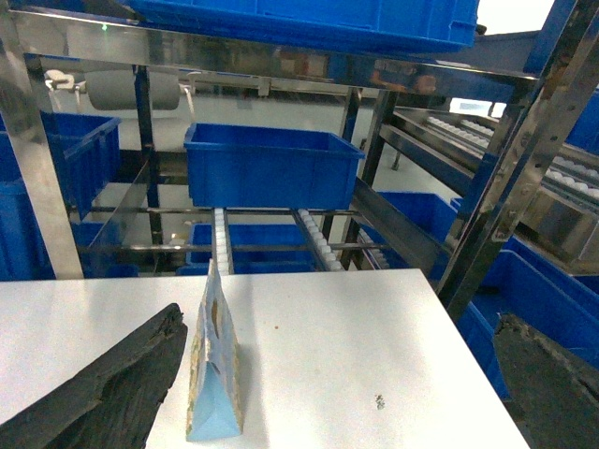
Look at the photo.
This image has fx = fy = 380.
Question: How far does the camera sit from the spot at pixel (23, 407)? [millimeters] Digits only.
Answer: 397

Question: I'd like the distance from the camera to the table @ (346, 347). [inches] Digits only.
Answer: 20.2

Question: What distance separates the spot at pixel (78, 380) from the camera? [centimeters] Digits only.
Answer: 7.1

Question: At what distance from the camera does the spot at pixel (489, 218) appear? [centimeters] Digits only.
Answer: 69.0

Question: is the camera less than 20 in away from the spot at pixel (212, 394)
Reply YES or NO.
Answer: YES

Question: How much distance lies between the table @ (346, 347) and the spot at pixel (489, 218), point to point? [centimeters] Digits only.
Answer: 38.0

